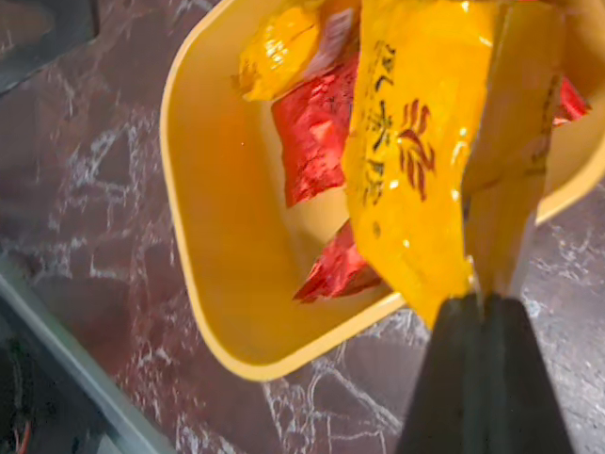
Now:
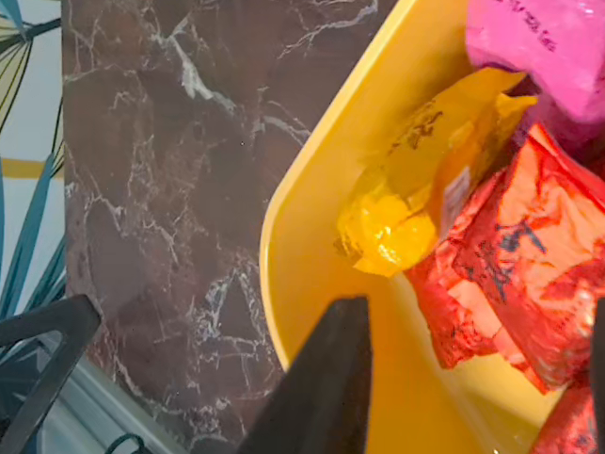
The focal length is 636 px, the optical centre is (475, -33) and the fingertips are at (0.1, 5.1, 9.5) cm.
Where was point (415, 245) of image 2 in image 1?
[300, 53]
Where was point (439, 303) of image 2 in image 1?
[300, 142]
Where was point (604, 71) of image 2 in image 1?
out of view
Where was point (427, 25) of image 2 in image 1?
out of view
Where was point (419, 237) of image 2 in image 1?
[304, 48]
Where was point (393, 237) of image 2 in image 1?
[283, 49]
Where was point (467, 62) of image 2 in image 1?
out of view
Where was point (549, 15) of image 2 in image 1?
out of view
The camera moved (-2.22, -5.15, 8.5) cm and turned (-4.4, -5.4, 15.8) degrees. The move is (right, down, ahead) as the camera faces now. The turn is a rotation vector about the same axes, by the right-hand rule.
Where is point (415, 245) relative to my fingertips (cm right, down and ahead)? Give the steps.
Match in image 1: (300, 53)
Lens distortion: small
Without the rotation = (300, 53) rotated by (4.4, 5.4, -15.8) degrees = (386, 38)
Parallax in y = 38 - 245 = -207 px
Pixels from centre = 38 - (-33) = 71 px
Depth = (focal length · move down - pixels from centre · move ahead) / parallax = (636 · (-5.15) - 71 · 8.5) / (-207) = (-3275.4 - 603.5) / (-207) = -3878.9 / (-207) = 18.7 cm
Right of the camera ≈ -1.8 cm
Down from the camera ≈ 7.6 cm
Offset = (right, down, depth) - fingertips = (-1.8, 7.6, 18.7) - (0.1, 5.1, 9.5) = (-1.9, 2.5, 9.2) cm
Would closing now pinch that exact spot? no
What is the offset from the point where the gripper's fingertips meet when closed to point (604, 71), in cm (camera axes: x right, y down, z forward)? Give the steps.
Match in image 1: out of view, so can't triangulate
Depth by eye ≈ 17.5 cm
Right of the camera ≈ 3.6 cm
Down from the camera ≈ 2.7 cm
Offset = (right, down, depth) - fingertips = (3.6, 2.7, 17.5) - (0.1, 5.1, 9.5) = (3.5, -2.4, 8.0) cm
Would closing now pinch that exact spot? no
